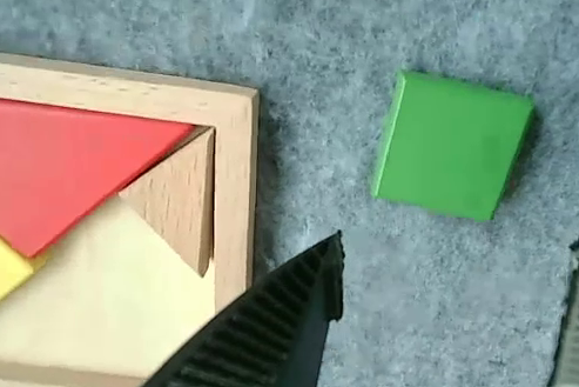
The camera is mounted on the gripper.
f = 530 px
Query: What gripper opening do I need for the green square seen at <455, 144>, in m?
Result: about 0.035m
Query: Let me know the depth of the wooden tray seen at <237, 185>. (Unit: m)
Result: about 0.145m
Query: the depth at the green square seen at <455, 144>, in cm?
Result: about 13.7cm
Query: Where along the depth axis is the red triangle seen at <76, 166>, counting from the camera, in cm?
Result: about 14.2cm
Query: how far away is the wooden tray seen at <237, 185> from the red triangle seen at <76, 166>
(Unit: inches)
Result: about 1.7in
